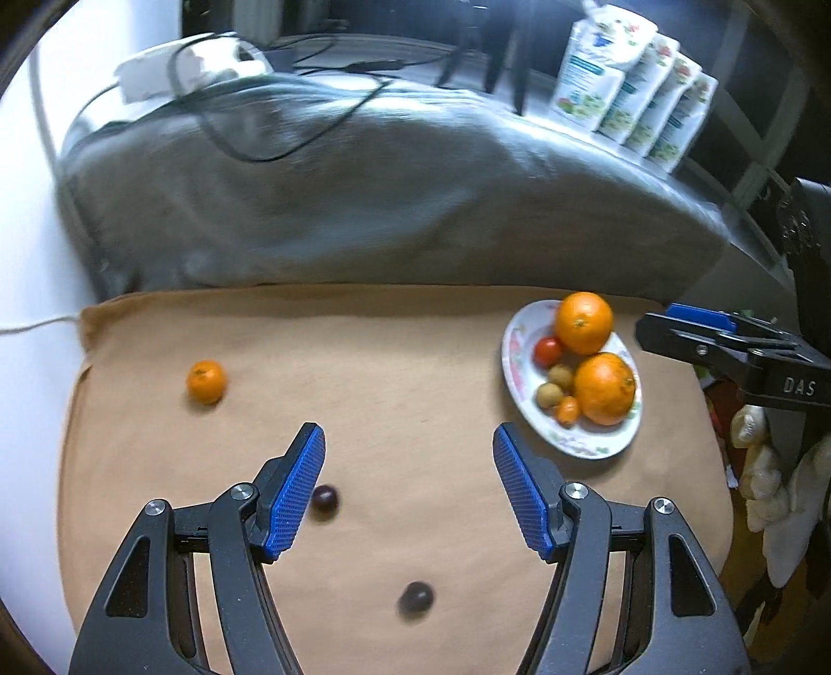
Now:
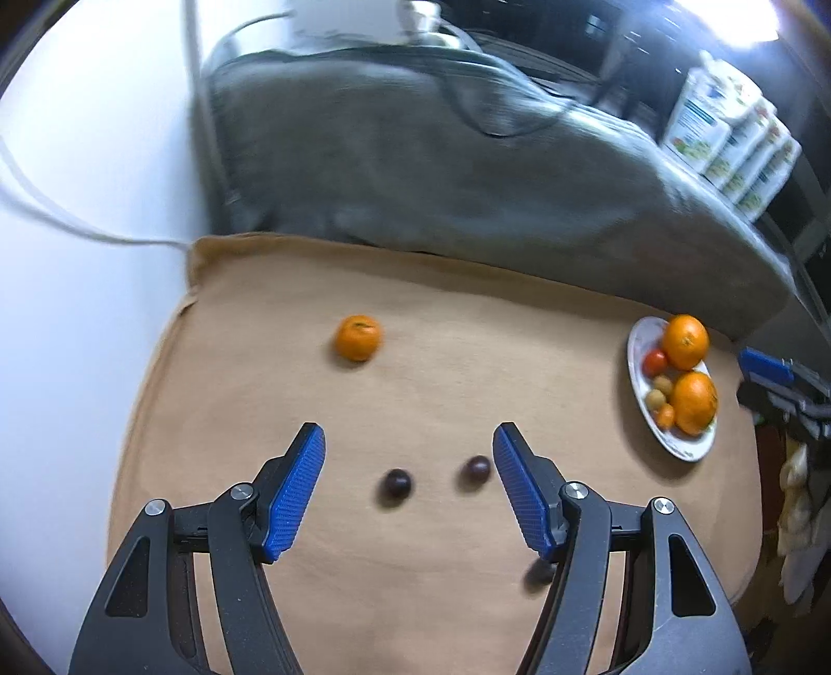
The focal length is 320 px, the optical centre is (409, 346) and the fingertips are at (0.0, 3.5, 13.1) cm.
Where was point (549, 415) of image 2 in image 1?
[407, 433]
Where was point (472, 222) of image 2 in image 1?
[290, 247]
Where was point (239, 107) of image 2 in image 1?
[87, 187]
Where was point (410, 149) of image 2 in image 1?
[217, 192]
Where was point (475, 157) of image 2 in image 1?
[273, 182]
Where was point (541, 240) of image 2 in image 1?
[367, 247]
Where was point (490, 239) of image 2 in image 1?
[312, 259]
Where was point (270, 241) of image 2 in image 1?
[137, 300]
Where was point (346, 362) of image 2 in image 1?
[200, 406]
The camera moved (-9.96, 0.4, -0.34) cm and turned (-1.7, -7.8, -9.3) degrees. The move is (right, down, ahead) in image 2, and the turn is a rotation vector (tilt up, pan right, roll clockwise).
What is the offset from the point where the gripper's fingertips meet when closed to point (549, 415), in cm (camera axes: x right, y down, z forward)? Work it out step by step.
Same point in image 1: (407, 433)
Lens distortion: too large to triangulate
Depth ≈ 25.9 cm
Right of the camera ≈ 12.4 cm
Down from the camera ≈ 6.1 cm
From the fingertips = (right, down, depth) − fingertips = (12.4, 6.1, 25.9) − (0.0, 3.5, 13.1) = (12.4, 2.6, 12.8) cm
Would the fingertips close on that exact spot? no
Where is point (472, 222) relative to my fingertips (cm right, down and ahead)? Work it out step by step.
Same point in image 1: (290, 247)
Lens distortion: too large to triangulate
Depth ≈ 24.5 cm
Right of the camera ≈ 5.2 cm
Down from the camera ≈ -10.2 cm
From the fingertips = (right, down, depth) − fingertips = (5.2, -10.2, 24.5) − (0.0, 3.5, 13.1) = (5.2, -13.7, 11.4) cm
Would the fingertips close on that exact spot? no
